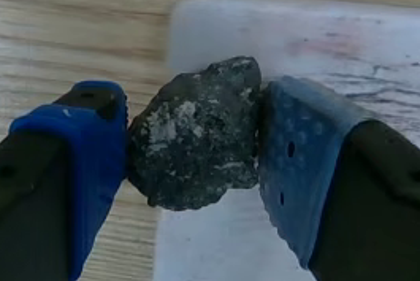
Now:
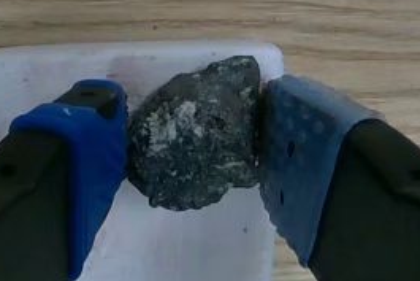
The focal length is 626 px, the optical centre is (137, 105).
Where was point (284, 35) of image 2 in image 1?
out of view
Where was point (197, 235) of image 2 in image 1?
hidden
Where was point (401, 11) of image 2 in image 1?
out of view
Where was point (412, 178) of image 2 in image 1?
on the gripper
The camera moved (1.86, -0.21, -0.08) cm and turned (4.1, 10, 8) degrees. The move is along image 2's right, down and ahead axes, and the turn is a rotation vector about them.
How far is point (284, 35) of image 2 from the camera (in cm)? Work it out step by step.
Same point in image 1: out of view, so can't triangulate
Estimated depth ≈ 13.0 cm
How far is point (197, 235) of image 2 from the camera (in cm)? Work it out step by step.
Same point in image 1: hidden, so can't triangulate
Estimated depth ≈ 13.3 cm
